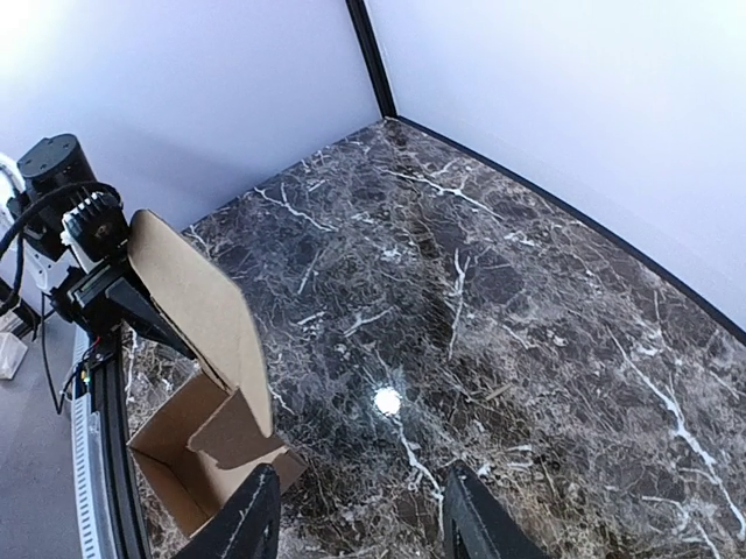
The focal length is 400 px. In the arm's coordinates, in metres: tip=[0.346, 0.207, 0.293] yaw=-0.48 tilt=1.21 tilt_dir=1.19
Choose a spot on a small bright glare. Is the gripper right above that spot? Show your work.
Small bright glare: pixel (387, 401)
Going straight down, the gripper lands at: (448, 549)
Gap right in the picture ≈ -0.051 m
Gap up in the picture ≈ 0.163 m
Picture right, in the arm's axes = (cos(yaw), sin(yaw)) = (cos(-0.48), sin(-0.48)) = (0.887, -0.462)
Picture up, in the arm's axes = (-sin(yaw), cos(yaw)) = (0.462, 0.887)
Move = gap right × picture right + gap up × picture up = -0.051 × (0.887, -0.462) + 0.163 × (0.462, 0.887) = (0.030, 0.168) m
New position = tip + move = (0.346, 0.207) + (0.030, 0.168) = (0.376, 0.375) m
Distance to move = √(0.030² + 0.168²) = 0.171 m
Lined up (within 0.02 m)? 0.171 ≥ 0.02, so no
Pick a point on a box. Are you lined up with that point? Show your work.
Box: pixel (203, 441)
Going straight down, the gripper lands at: (448, 549)
Gap right in the picture ≈ -0.114 m
Gap up in the picture ≈ 0.044 m
Picture right, in the arm's axes = (cos(yaw), sin(yaw)) = (cos(-0.48), sin(-0.48)) = (0.887, -0.462)
Picture up, in the arm's axes = (-sin(yaw), cos(yaw)) = (0.462, 0.887)
Move = gap right × picture right + gap up × picture up = -0.114 × (0.887, -0.462) + 0.044 × (0.462, 0.887) = (-0.081, 0.092) m
New position = tip + move = (0.346, 0.207) + (-0.081, 0.092) = (0.265, 0.299) m
Distance to move = √((-0.081)² + 0.092²) = 0.123 m
Lined up (within 0.02 m)? 0.123 ≥ 0.02, so no
